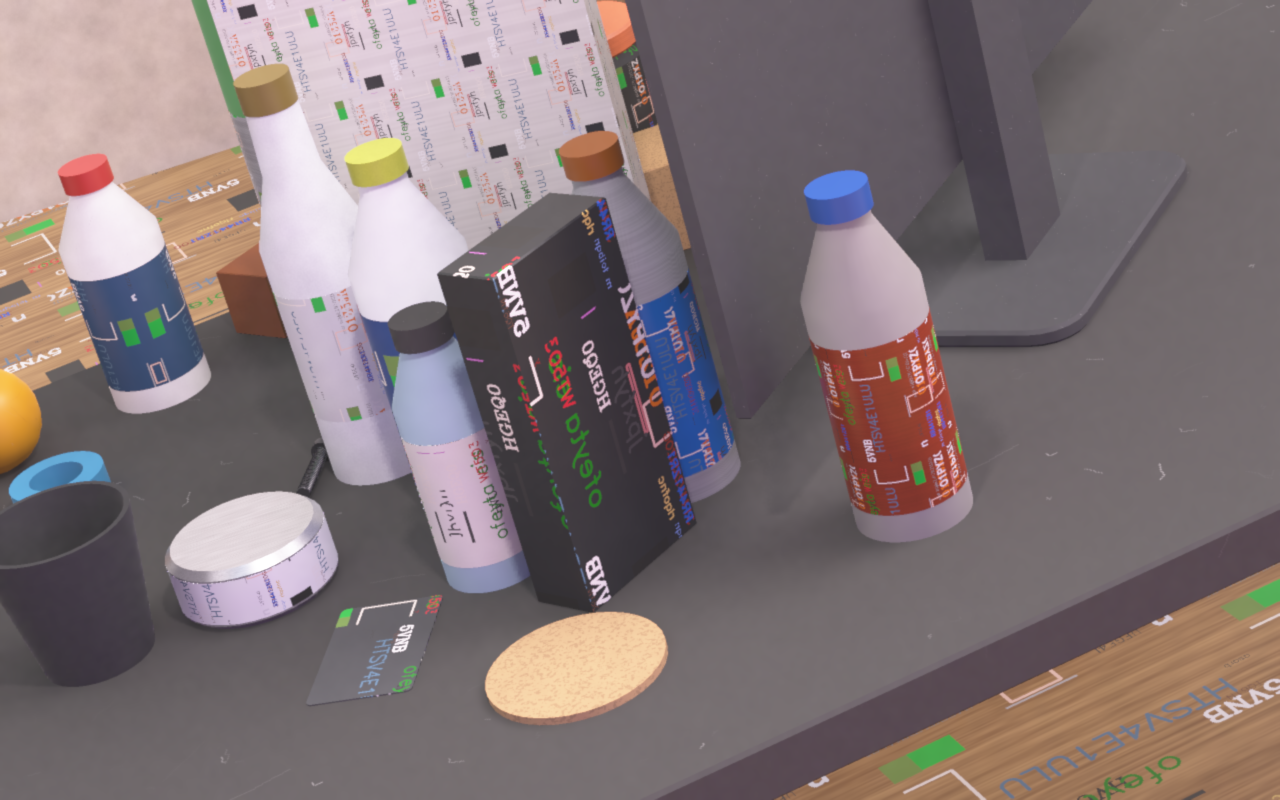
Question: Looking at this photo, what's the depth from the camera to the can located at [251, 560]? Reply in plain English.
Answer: Approximately 152 centimeters.

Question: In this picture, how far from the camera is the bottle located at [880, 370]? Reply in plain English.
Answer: About 140 centimeters.

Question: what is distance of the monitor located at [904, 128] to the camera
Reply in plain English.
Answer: It's about 158 centimeters away.

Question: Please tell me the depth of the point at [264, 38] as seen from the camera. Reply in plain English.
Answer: Close to 162 centimeters.

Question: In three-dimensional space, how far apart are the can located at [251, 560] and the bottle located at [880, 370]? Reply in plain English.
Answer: It comes to 34 centimeters.

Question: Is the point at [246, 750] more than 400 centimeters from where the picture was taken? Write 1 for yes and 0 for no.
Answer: 0

